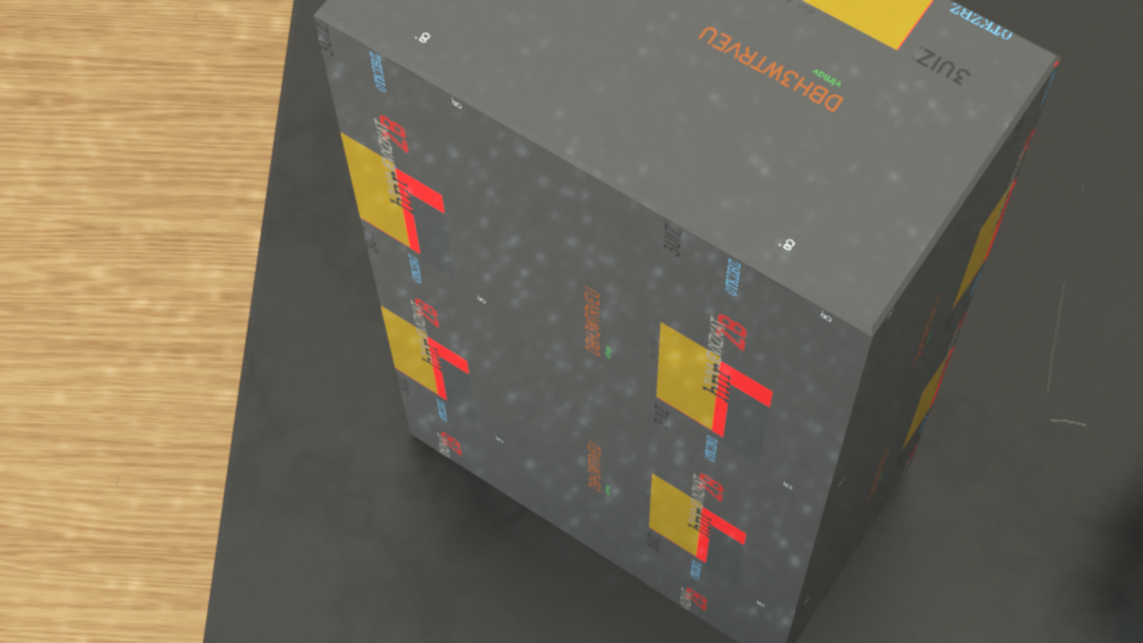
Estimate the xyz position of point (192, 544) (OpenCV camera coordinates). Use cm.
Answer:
(-26.1, 15.4, 132.5)

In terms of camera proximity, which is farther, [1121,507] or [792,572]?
[1121,507]

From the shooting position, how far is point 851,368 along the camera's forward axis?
296 millimetres

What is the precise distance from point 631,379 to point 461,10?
0.080 metres

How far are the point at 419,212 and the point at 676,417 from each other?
6.0 cm

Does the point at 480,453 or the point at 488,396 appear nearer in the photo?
the point at 488,396

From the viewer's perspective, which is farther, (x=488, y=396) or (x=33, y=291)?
(x=33, y=291)

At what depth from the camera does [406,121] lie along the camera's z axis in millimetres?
322

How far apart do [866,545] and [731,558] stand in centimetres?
6.5

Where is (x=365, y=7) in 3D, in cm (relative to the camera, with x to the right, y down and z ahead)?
(-3.3, -5.1, 31.1)

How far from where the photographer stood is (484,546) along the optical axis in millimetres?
452

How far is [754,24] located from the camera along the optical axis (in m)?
0.308

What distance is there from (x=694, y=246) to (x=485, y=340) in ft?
0.315

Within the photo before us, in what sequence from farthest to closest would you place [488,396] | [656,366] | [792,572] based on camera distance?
[488,396], [792,572], [656,366]

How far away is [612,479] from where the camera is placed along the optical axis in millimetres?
403

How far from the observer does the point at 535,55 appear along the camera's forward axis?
30.6 cm

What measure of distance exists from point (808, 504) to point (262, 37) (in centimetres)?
122.5

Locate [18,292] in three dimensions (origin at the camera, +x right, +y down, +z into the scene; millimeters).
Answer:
(-407, -21, 1415)

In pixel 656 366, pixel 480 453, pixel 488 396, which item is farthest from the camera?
pixel 480 453

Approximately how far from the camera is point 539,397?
0.390 meters

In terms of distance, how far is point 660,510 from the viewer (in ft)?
1.314

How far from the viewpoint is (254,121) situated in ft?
4.849

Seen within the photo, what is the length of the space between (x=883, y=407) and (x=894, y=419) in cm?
2.8
